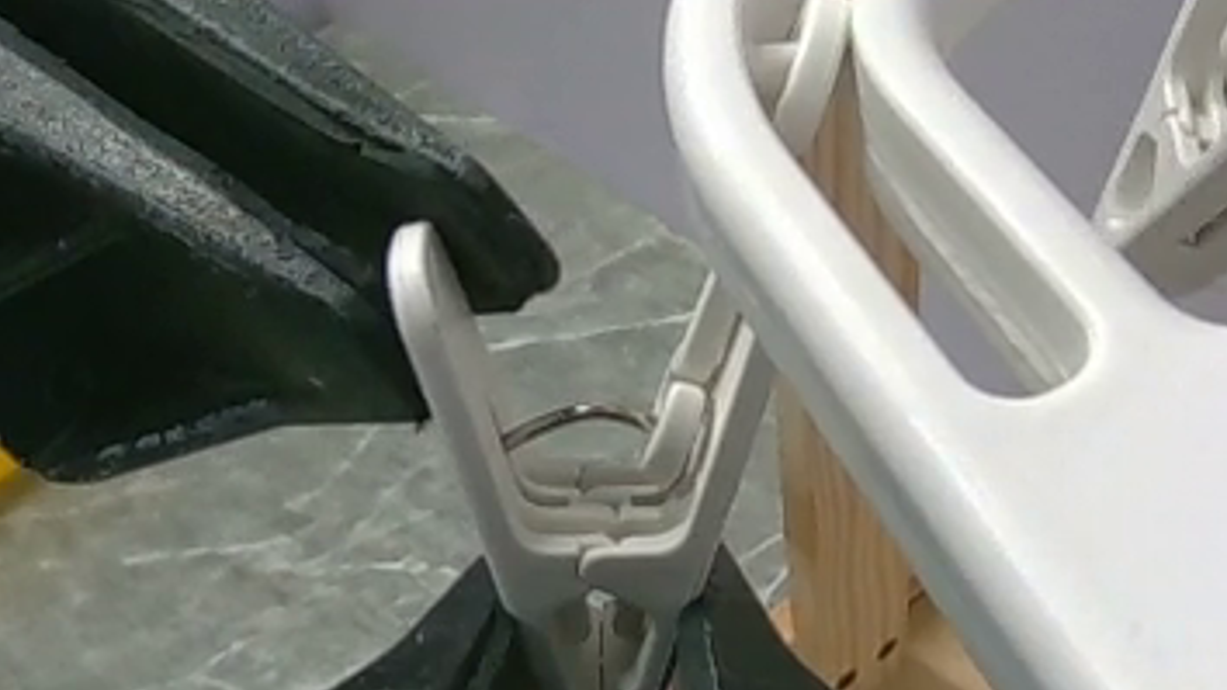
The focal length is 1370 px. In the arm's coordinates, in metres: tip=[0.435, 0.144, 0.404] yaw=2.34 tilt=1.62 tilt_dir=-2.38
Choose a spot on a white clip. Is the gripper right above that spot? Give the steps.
White clip: pixel (597, 546)
Where the gripper would land: (609, 560)
Gap right in the picture ≈ 0.005 m
Gap up in the picture ≈ -0.021 m
Picture right, in the arm's axes = (cos(yaw), sin(yaw)) = (cos(2.34), sin(2.34)) = (-0.696, 0.718)
Picture up, in the arm's axes = (-sin(yaw), cos(yaw)) = (-0.718, -0.696)
Move = gap right × picture right + gap up × picture up = 0.005 × (-0.696, 0.718) + (-0.021) × (-0.718, -0.696) = (0.012, 0.018) m
Target = tip + move = (0.435, 0.144) + (0.012, 0.018) = (0.447, 0.162) m
Distance to move = √(0.012² + 0.018²) = 0.022 m
Lined up (within 0.02 m)? 0.022 ≥ 0.02, so no
